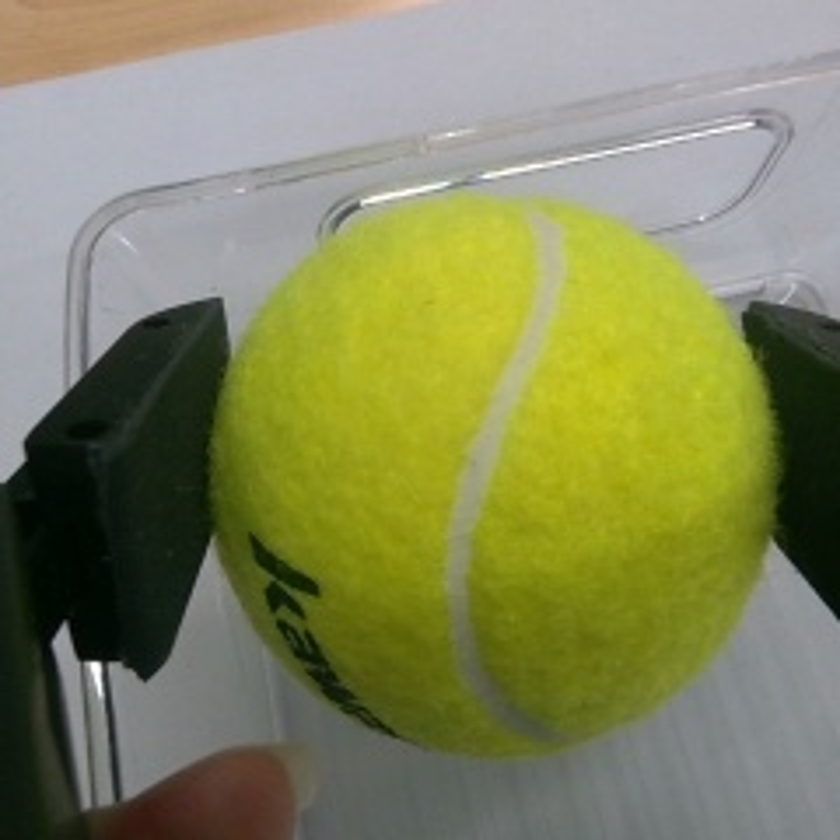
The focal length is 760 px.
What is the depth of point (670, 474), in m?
0.08
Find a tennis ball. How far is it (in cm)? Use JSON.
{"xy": [491, 432], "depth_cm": 7.3}
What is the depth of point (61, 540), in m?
0.08
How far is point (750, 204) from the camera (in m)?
0.20
